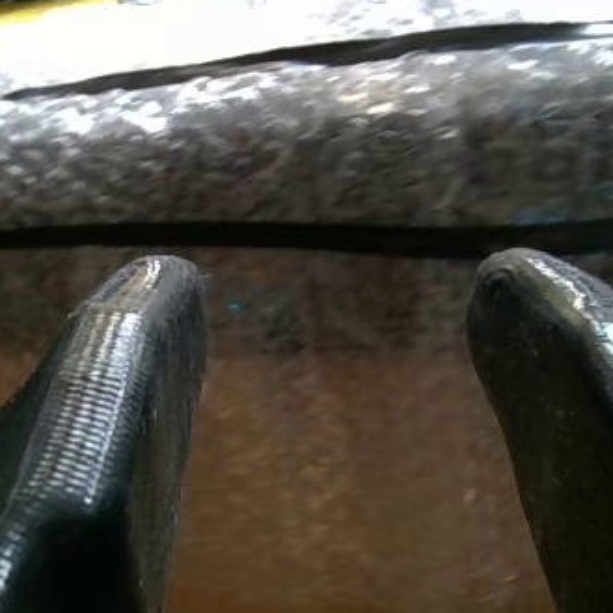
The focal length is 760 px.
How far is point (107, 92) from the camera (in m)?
0.276
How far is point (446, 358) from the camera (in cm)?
25.7
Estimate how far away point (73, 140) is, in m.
0.266
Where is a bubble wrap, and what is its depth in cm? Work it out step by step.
Pixel: (599, 129)
Opposite edges: (376, 62), (389, 223)
Span in pixels = √((389 − 376)² + (223 − 62)²) = 162 px
Real span ≈ 5.2 cm
Depth = focal length × real span ÷ span in pixels = 760 × 5.2 ÷ 162 = 24.4 cm
